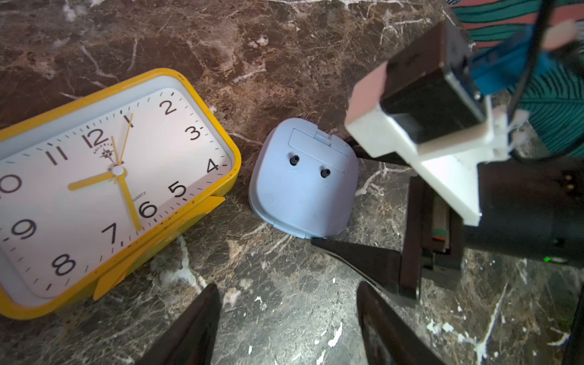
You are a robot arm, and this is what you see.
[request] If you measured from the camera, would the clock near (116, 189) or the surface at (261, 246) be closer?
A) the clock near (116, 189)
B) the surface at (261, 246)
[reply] A) the clock near (116, 189)
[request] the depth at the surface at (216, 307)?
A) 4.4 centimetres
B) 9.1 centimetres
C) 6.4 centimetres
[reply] B) 9.1 centimetres
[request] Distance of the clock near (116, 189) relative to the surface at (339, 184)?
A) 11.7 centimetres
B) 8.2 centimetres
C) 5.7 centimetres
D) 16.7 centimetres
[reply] D) 16.7 centimetres
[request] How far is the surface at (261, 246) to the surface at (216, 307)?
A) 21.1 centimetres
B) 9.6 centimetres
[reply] B) 9.6 centimetres
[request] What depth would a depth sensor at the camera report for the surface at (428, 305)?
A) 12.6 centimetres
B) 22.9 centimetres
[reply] B) 22.9 centimetres
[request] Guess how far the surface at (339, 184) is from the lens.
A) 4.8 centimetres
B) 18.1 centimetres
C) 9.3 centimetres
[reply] B) 18.1 centimetres
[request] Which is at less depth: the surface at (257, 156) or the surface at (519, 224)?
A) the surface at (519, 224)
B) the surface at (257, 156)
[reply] A) the surface at (519, 224)
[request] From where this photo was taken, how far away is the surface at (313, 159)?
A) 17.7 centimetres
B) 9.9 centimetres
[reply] A) 17.7 centimetres
